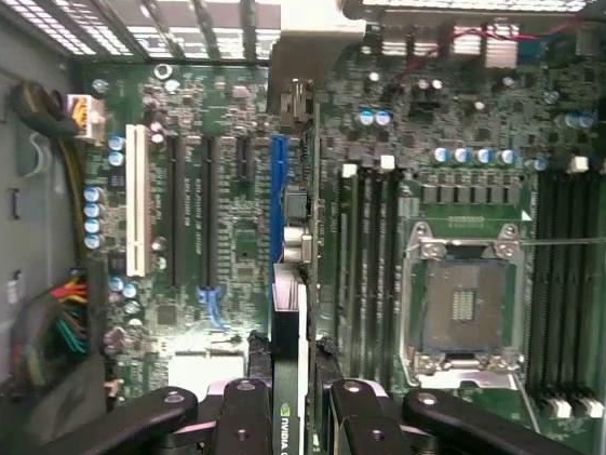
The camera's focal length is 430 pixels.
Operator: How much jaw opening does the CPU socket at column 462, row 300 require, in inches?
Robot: 3.1in
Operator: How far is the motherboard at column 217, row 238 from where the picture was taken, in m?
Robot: 0.256m
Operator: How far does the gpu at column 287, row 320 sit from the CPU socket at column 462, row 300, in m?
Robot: 0.174m
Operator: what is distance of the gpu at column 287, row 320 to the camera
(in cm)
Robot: 13.2cm
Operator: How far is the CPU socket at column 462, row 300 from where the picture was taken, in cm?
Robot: 26.2cm
